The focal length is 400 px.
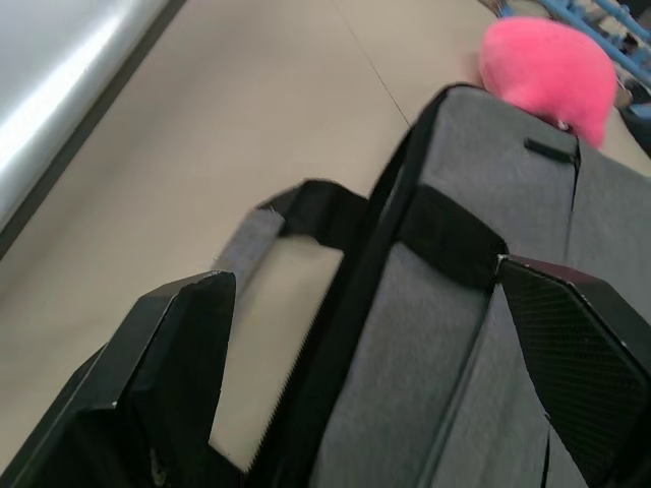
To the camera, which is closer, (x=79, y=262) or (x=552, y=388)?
(x=552, y=388)

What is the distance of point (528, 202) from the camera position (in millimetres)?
203

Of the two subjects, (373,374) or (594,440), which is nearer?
(594,440)

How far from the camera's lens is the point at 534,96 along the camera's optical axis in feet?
0.90

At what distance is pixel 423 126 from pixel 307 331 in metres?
0.12

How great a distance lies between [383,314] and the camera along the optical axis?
0.15 m

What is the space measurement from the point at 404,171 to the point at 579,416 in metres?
0.14

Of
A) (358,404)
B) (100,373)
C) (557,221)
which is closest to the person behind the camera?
(100,373)

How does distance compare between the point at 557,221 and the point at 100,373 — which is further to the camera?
the point at 557,221

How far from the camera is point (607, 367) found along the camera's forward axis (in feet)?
0.20

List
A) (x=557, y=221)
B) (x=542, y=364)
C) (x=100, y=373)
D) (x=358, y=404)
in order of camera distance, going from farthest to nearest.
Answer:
1. (x=557, y=221)
2. (x=358, y=404)
3. (x=542, y=364)
4. (x=100, y=373)

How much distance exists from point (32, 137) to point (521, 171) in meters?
0.23

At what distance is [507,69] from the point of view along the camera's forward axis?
0.29 meters

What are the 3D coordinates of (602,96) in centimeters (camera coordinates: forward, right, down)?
(27.6, 19.4, -10.1)

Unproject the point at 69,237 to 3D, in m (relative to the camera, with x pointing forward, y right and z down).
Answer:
(0.148, -0.095, -0.001)

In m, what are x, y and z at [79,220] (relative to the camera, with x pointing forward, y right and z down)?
(0.152, -0.093, -0.008)

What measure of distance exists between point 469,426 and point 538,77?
0.25 m

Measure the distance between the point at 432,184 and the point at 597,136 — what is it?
0.568 ft

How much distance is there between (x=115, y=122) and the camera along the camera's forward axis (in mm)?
177

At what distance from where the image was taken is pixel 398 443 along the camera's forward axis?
0.412 feet

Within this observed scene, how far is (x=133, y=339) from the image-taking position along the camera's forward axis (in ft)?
0.21

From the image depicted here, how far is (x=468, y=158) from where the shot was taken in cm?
20.6

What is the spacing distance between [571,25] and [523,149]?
0.838 ft
